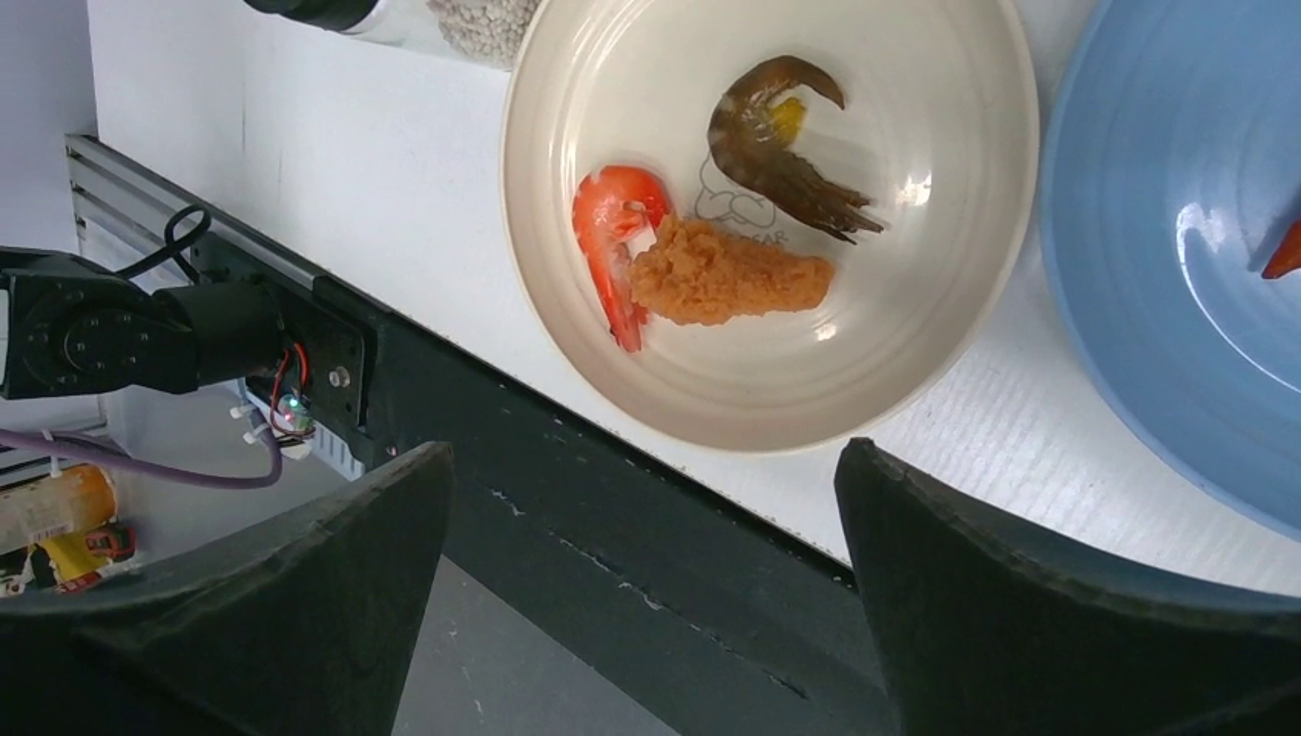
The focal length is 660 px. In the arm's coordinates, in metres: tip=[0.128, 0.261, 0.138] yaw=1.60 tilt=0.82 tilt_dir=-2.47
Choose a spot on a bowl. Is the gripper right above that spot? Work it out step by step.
Bowl: at (774, 382)
Spot straight below the gripper: (820, 355)
Offset right in the picture ≈ -0.017 m
Offset up in the picture ≈ -0.012 m
Picture right, in the arm's axes = (cos(yaw), sin(yaw)) = (cos(1.60), sin(1.60)) = (-0.029, 1.000)
Picture up, in the arm's axes = (-sin(yaw), cos(yaw)) = (-1.000, -0.029)
Move = offset right × picture right + offset up × picture up = -0.017 × (-0.029, 1.000) + (-0.012) × (-1.000, -0.029) = (0.012, -0.017) m
Goal = tip + move = (0.128, 0.261) + (0.012, -0.017) = (0.140, 0.244) m
Length of the move = √(0.012² + (-0.017)²) = 0.021 m
Lined up (within 0.02 m)? 0.021 ≥ 0.02, so no
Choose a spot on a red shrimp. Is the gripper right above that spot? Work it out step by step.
Red shrimp: at (620, 200)
Spot straight below the gripper: (820, 355)
Offset right in the picture ≈ -0.083 m
Offset up in the picture ≈ 0.056 m
Picture right, in the arm's axes = (cos(yaw), sin(yaw)) = (cos(1.60), sin(1.60)) = (-0.029, 1.000)
Picture up, in the arm's axes = (-sin(yaw), cos(yaw)) = (-1.000, -0.029)
Move = offset right × picture right + offset up × picture up = -0.083 × (-0.029, 1.000) + 0.056 × (-1.000, -0.029) = (-0.054, -0.085) m
Goal = tip + move = (0.128, 0.261) + (-0.054, -0.085) = (0.074, 0.176) m
Length of the move = √((-0.054)² + (-0.085)²) = 0.101 m
Lined up (within 0.02 m)? 0.101 ≥ 0.02, so no
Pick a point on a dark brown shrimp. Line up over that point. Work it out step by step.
Dark brown shrimp: at (752, 131)
Spot straight below the gripper: (820, 355)
Offset right in the picture ≈ -0.027 m
Offset up in the picture ≈ 0.080 m
Picture right, in the arm's axes = (cos(yaw), sin(yaw)) = (cos(1.60), sin(1.60)) = (-0.029, 1.000)
Picture up, in the arm's axes = (-sin(yaw), cos(yaw)) = (-1.000, -0.029)
Move = offset right × picture right + offset up × picture up = -0.027 × (-0.029, 1.000) + 0.080 × (-1.000, -0.029) = (-0.079, -0.029) m
Goal = tip + move = (0.128, 0.261) + (-0.079, -0.029) = (0.049, 0.232) m
Length of the move = √((-0.079)² + (-0.029)²) = 0.084 m
Already lined up (within 0.02 m)? 0.084 ≥ 0.02, so no
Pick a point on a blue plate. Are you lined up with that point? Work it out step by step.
Blue plate: at (1172, 164)
Spot straight below the gripper: (820, 355)
Offset right in the picture ≈ 0.095 m
Offset up in the picture ≈ 0.065 m
Picture right, in the arm's axes = (cos(yaw), sin(yaw)) = (cos(1.60), sin(1.60)) = (-0.029, 1.000)
Picture up, in the arm's axes = (-sin(yaw), cos(yaw)) = (-1.000, -0.029)
Move = offset right × picture right + offset up × picture up = 0.095 × (-0.029, 1.000) + 0.065 × (-1.000, -0.029) = (-0.068, 0.093) m
Goal = tip + move = (0.128, 0.261) + (-0.068, 0.093) = (0.060, 0.354) m
Length of the move = √((-0.068)² + 0.093²) = 0.115 m
Lined up (within 0.02 m)? 0.115 ≥ 0.02, so no
